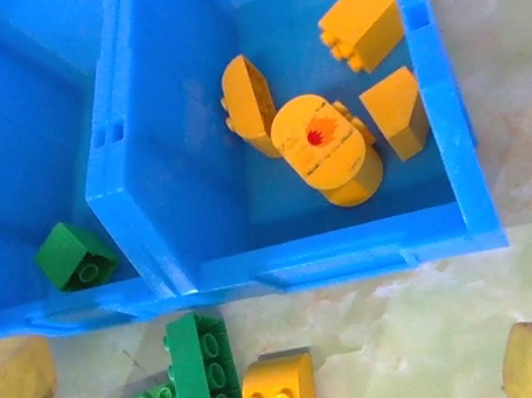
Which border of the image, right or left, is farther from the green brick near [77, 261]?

right

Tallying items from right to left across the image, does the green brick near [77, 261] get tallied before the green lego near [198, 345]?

no

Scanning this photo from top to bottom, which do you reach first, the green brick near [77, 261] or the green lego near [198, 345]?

the green brick

